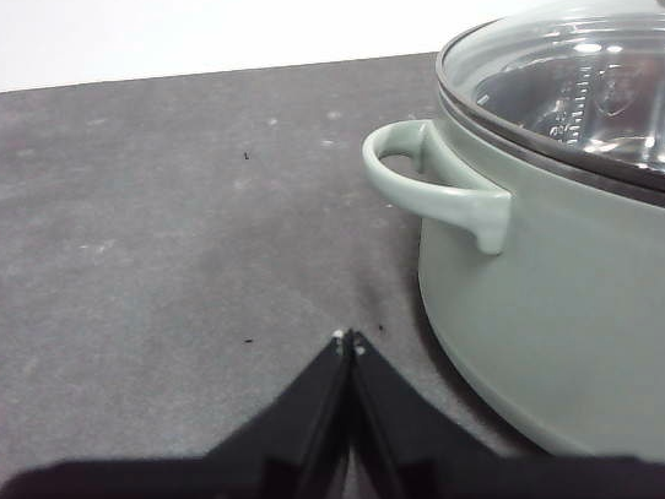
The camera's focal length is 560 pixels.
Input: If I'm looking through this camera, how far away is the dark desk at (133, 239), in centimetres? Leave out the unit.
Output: 39.9
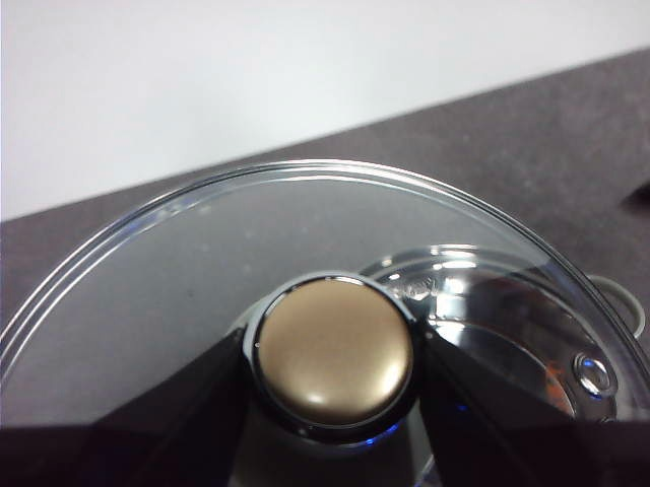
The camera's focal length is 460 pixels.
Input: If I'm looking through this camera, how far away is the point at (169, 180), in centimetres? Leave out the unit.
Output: 78.1
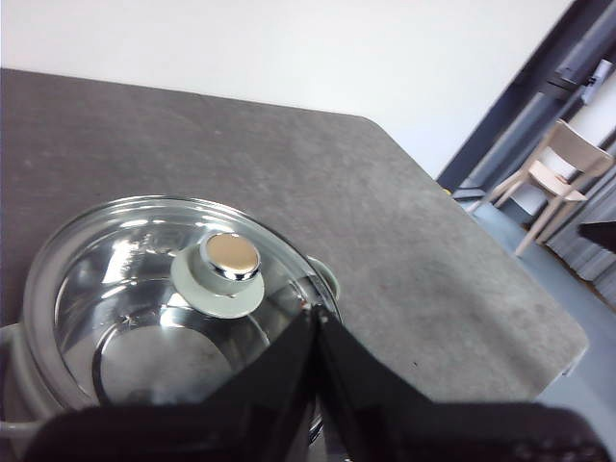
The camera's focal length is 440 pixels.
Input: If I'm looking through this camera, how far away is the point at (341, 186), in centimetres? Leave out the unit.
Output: 86.0
